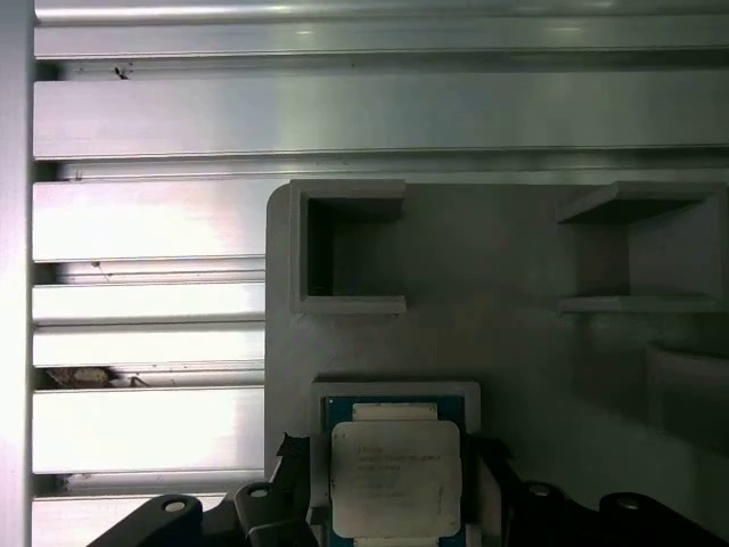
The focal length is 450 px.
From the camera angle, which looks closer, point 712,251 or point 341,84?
point 712,251

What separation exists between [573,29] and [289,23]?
0.370 ft

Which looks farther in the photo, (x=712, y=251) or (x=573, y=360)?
(x=573, y=360)

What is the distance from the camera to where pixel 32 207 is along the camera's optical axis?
0.17 meters

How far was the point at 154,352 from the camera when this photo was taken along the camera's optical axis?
171 millimetres

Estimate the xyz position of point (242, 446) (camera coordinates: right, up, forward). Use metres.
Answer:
(-0.045, -0.062, 0.168)

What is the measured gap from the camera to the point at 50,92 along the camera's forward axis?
0.17 metres

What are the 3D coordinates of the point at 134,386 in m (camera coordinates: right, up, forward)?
(-0.087, -0.041, 0.172)

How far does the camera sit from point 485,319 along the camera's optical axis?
0.17m

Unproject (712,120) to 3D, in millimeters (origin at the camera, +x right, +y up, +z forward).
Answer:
(138, 63, 175)

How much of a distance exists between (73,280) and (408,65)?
15.6 cm

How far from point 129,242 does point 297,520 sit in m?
0.12

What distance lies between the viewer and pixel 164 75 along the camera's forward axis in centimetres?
17.7

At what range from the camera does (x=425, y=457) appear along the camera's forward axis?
0.489ft

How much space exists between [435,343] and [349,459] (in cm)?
5.0

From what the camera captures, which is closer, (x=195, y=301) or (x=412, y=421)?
(x=412, y=421)

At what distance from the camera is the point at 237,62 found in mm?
177

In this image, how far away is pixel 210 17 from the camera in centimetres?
17.7

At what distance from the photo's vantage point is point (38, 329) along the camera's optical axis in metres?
0.17

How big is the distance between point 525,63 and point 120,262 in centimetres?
17.8

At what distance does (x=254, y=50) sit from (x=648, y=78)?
0.511ft
